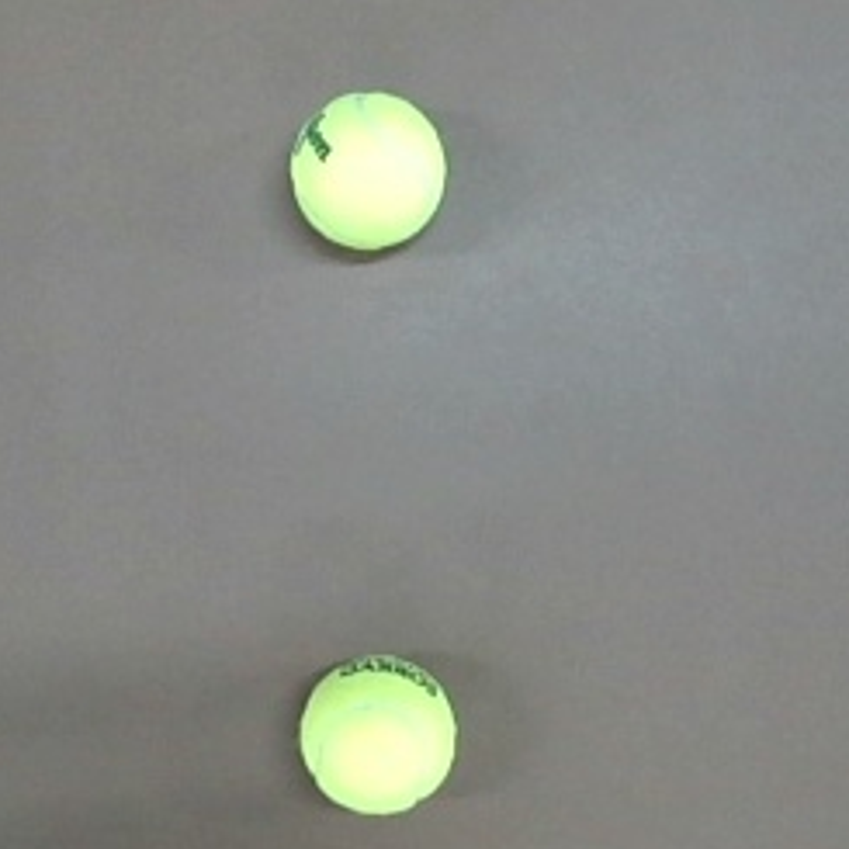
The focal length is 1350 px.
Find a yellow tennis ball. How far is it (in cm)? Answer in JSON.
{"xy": [365, 157], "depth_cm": 55.9}
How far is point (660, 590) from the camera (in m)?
0.623
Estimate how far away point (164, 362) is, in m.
0.617
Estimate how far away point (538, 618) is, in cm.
62.2
